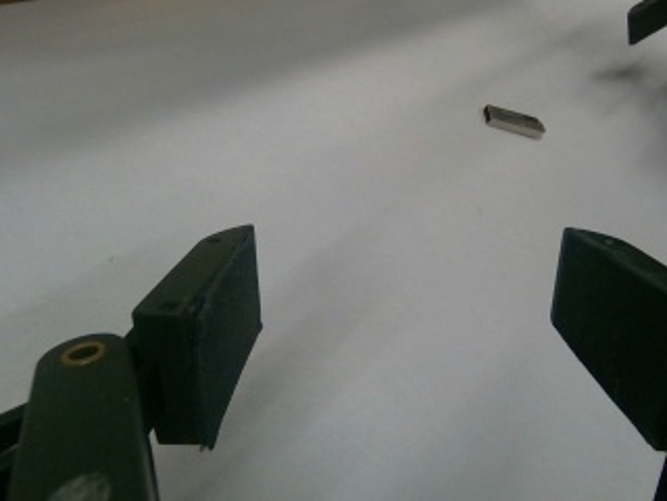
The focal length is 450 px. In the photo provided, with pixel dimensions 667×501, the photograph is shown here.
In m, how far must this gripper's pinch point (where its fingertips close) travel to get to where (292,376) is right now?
0.052

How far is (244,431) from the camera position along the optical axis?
129mm

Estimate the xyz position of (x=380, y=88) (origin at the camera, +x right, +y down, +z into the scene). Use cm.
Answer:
(2.4, -8.2, 22.7)

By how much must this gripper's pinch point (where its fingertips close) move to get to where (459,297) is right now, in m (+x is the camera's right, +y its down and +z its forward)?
(0.033, 0.012, 0.064)

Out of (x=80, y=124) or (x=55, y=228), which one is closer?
(x=55, y=228)

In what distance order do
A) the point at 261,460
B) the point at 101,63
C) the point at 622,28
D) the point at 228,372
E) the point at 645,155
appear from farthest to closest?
1. the point at 622,28
2. the point at 645,155
3. the point at 101,63
4. the point at 261,460
5. the point at 228,372

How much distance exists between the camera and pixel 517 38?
0.303 meters

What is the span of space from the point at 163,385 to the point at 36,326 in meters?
0.080

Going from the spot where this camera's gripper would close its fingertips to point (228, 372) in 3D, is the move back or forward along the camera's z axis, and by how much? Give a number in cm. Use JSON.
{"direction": "back", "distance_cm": 3.0}

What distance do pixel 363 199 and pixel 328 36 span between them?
0.105m

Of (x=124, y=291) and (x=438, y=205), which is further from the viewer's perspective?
(x=438, y=205)

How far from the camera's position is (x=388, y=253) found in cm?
17.6

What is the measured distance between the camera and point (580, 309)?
0.091 meters

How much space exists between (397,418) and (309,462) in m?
0.031

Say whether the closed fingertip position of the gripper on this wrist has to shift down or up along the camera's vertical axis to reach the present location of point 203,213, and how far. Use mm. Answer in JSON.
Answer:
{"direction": "up", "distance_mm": 19}

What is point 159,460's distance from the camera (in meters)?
0.119

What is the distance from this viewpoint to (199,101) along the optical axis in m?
0.186

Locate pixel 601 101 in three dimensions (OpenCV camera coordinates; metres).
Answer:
(0.182, -0.101, 0.294)

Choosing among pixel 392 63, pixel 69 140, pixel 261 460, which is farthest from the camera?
pixel 392 63

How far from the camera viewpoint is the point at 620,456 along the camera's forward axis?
6.31 inches

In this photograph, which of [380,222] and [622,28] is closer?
[380,222]

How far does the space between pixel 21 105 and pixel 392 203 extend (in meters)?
0.139

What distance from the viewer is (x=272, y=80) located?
0.675ft

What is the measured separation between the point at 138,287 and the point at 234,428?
0.170 ft

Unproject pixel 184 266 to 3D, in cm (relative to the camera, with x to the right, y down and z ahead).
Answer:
(-2.6, 0.3, 8.1)

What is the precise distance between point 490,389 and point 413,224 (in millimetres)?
71

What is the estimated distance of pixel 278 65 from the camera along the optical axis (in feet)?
0.696
